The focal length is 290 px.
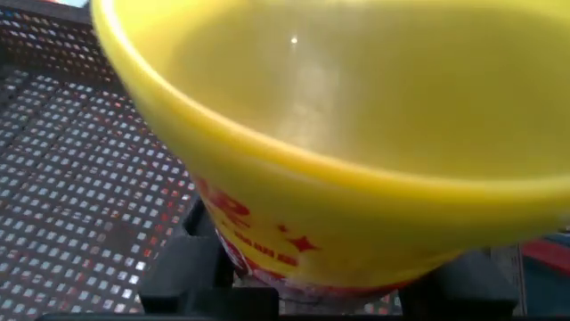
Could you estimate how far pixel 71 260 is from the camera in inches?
9.08

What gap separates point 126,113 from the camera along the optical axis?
28.6 cm

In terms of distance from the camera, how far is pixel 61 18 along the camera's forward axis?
9.91 inches

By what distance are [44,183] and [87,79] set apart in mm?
108

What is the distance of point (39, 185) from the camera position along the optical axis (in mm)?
255

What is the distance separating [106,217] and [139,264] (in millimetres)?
52

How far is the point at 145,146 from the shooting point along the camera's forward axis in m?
0.273

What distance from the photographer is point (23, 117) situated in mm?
283

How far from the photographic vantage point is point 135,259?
23.2cm

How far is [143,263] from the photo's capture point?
0.233 m

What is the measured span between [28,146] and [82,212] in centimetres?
9.2

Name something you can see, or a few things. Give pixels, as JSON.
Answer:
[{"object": "basket mesh", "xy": [79, 178]}, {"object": "yellow lid", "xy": [356, 116]}]

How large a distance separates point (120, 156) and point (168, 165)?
0.151ft

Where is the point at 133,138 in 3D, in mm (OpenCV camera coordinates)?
(-144, -25, 276)

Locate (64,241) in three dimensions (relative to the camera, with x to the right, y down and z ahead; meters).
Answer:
(-0.180, 0.063, 0.237)
